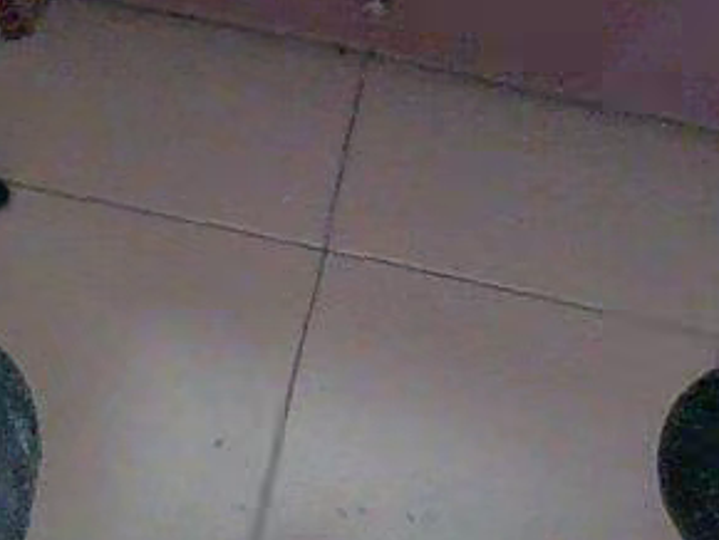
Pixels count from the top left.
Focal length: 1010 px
Query: What's the range from the camera to pixel (489,352)? A rough figure will do. Don't use digits.
Result: seventy-one centimetres
Query: Can you tell how far pixel (459,187) is from the camera? A rough figure will do. Don't use digits.
Result: seventy-four centimetres
Query: Looking at this photo, what's the depth of pixel (269,236)? A rough figure will do. Don't use digits.
Result: seventy-three centimetres
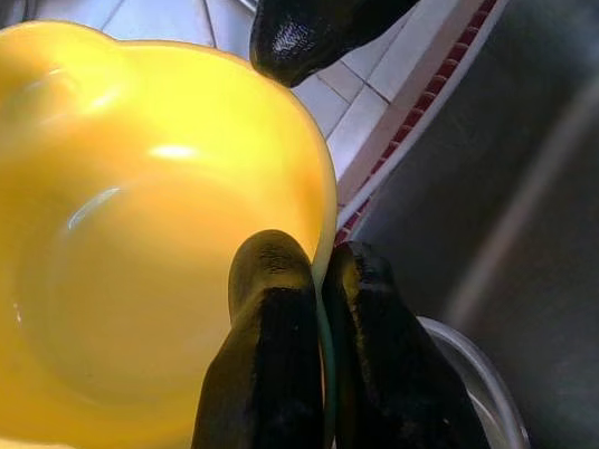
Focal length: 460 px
Query: What's the range from the camera to pixel (383,342)? A rough figure will do. Don't use digits.
Result: seven centimetres
Query: Can you tell how far pixel (493,299) is from the camera? A rough figure will do. Don't use digits.
Result: forty-three centimetres
Query: Looking at this photo, what's the depth of pixel (288,187)? A rough figure will do. Don't use digits.
Result: fourteen centimetres
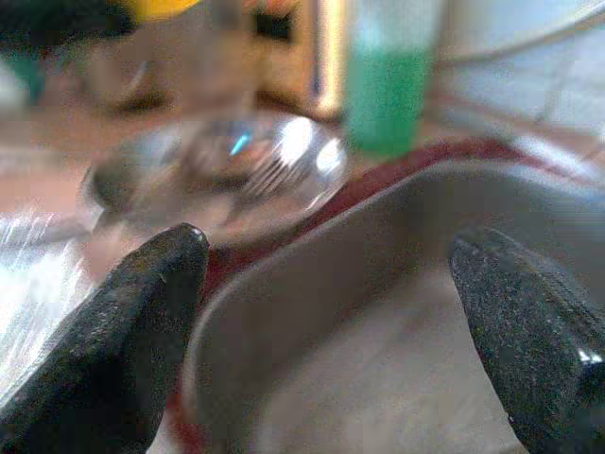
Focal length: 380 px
Query: What's the range from the camera to pixel (174,179)? A rough figure will do. Don't use digits.
Result: twenty-seven centimetres
Query: Can you tell how far pixel (409,162) is from the camera? A rough figure will do. Don't use digits.
Result: thirty-two centimetres
Query: Looking at this photo, what's the depth of pixel (25,172)? A rough figure will do. Don't use digits.
Result: thirty centimetres
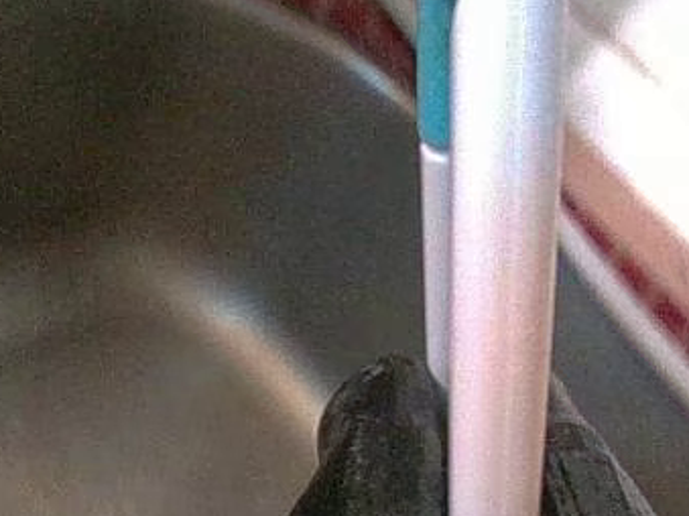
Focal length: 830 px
Query: What's the range from the camera to pixel (500,92)? A rough figure will do. Don't use digits.
Result: six centimetres
Query: Can you tell how far pixel (299,391) is from the camera? A rough figure will do. Don't use digits.
Result: thirty-seven centimetres
Query: Looking at this photo, what's the depth of pixel (179,364)? A rough figure will do. Don't use digits.
Result: thirty-six centimetres
